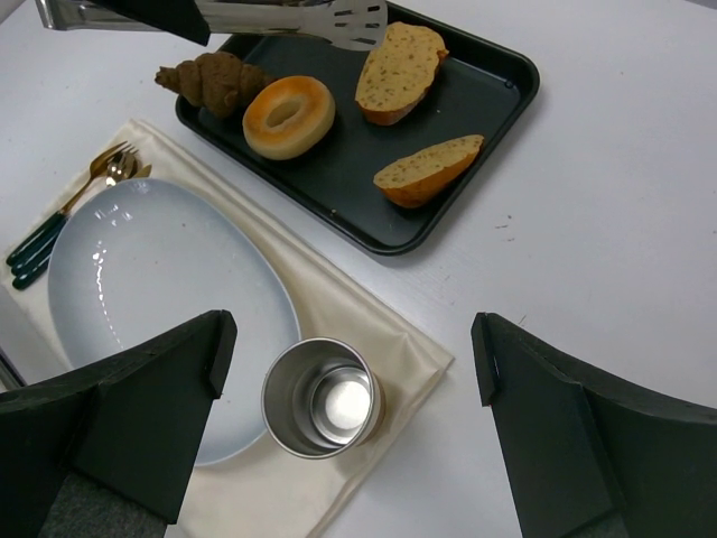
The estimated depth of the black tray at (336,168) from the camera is 44.1 cm.
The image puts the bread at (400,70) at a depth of 43.5 cm.
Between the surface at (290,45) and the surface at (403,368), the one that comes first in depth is the surface at (403,368).
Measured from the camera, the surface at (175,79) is 44.6 cm away.
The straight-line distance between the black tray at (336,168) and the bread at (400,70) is 11.6 cm.
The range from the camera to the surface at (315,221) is 42.8 cm.
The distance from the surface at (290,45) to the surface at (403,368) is 39.7 cm.
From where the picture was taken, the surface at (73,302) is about 43.4 cm away.
